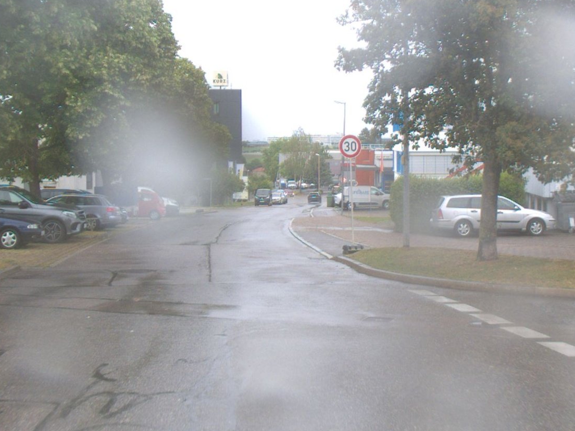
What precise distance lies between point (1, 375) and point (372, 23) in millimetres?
10221

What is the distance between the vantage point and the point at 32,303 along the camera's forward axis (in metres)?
11.5

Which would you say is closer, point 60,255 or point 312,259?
point 312,259

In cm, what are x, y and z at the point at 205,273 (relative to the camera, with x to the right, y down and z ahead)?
(-159, 107, 1637)

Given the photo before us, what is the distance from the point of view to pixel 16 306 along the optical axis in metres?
11.4

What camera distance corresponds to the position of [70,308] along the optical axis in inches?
430

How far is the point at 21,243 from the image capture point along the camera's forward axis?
78.3ft

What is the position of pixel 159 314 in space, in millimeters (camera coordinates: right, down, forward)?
(-1570, 1155, 10329)

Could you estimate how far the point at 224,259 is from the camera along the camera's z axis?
64.7 ft

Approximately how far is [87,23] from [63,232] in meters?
13.8

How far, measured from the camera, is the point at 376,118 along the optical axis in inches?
714

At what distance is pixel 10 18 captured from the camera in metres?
13.4

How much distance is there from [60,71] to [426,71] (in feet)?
48.1

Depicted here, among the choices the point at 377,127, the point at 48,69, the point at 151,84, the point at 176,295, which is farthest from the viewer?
the point at 151,84

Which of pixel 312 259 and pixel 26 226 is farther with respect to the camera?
pixel 26 226

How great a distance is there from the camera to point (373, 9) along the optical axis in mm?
14935

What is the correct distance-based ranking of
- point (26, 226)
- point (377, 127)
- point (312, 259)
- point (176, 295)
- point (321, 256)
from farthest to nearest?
1. point (26, 226)
2. point (321, 256)
3. point (312, 259)
4. point (377, 127)
5. point (176, 295)

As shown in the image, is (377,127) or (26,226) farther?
(26,226)

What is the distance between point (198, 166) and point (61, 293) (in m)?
39.5

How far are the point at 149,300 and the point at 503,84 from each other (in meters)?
7.64

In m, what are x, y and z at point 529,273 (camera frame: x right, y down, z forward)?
(4.04, 0.91, 14.16)

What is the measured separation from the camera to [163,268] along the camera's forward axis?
17.5 m

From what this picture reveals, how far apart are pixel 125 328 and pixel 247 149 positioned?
1320 centimetres
